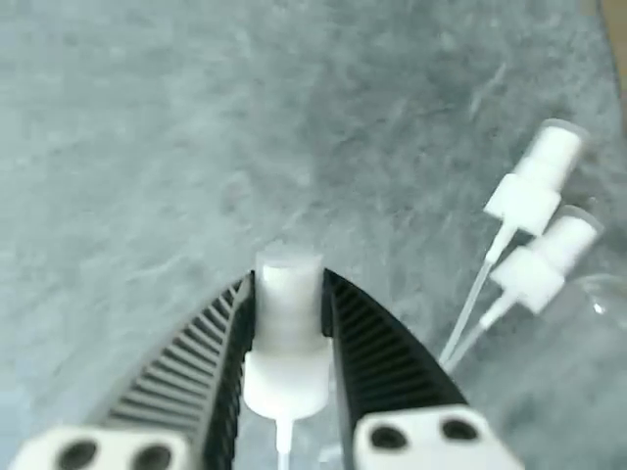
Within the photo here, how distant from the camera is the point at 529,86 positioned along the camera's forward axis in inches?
6.65

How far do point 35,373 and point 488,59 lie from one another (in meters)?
0.246

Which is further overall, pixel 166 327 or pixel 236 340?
pixel 166 327

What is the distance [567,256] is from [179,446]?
15.2cm

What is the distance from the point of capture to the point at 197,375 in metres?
0.092

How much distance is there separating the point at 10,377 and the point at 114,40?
168 millimetres

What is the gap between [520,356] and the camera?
0.611 ft

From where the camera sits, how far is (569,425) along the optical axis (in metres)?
0.188

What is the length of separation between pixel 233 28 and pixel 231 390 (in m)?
0.144

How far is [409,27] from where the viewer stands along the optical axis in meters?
0.170

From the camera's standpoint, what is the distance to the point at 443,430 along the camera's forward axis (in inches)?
3.04

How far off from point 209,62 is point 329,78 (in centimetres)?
5.0

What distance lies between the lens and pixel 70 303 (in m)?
0.207

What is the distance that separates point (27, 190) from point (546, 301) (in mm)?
223

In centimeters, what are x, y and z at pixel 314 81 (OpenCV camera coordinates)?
(0.1, -6.3, 17.8)

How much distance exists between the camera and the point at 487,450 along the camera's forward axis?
7.2 cm

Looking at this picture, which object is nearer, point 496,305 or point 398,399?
point 398,399

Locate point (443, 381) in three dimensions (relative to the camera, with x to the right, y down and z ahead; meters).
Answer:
(0.026, 0.029, 0.089)

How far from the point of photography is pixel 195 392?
87 millimetres

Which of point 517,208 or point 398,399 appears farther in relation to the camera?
point 517,208

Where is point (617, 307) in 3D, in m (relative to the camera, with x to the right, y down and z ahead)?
(0.123, 0.028, 0.178)
